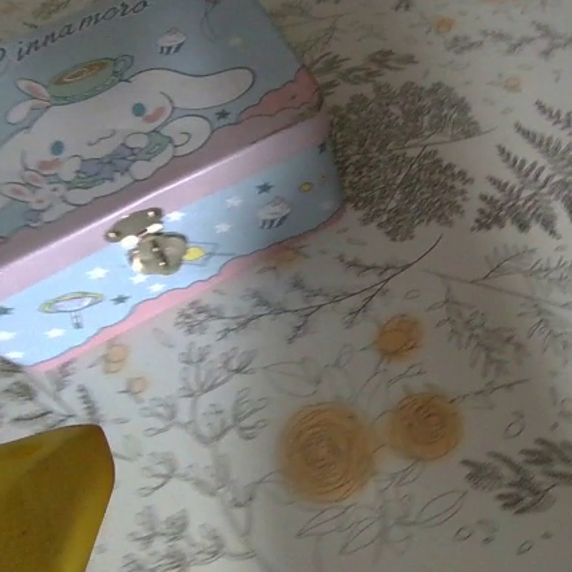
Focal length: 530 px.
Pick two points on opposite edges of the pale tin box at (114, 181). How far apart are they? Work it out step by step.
Actual size: about 14.2 cm
Endpoints: (48, 25), (167, 305)
Size in pixels = sqrt((167 - 48)^2 + (305 - 25)^2) = 304 px
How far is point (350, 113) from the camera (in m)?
0.297
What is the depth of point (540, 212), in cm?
25.1
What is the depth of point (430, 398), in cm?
21.3
